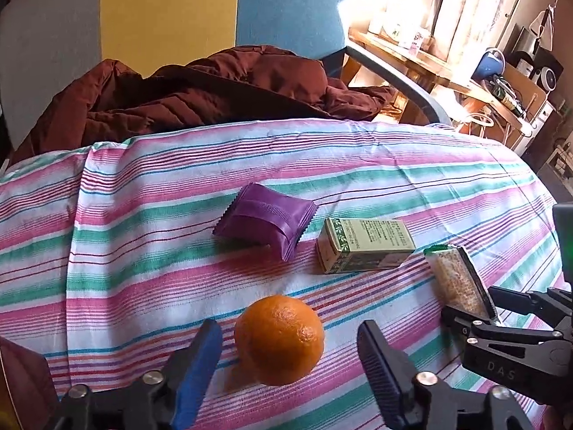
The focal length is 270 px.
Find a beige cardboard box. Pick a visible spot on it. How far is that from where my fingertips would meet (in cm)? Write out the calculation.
Where the fingertips would meet: pixel (288, 322), depth ≈ 13.1 cm
Beige cardboard box: pixel (350, 244), depth ≈ 18.4 cm
Ahead = object depth - fingertip depth = 18.4 - 13.1 = 5.3 cm
Right of the fingertips ≈ 4.2 cm
Down from the fingertips ≈ -4.0 cm
Total distance = √(ahead² + right² + down²) = √(5.3² + 4.2² + (-4.0)²) = 7.9 cm
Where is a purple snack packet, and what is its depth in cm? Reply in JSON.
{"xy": [261, 215], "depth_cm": 18.4}
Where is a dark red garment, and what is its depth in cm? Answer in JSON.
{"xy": [242, 83], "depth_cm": 33.3}
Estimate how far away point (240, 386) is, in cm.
14.6
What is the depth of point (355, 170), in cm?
27.6
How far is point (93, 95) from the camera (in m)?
0.285
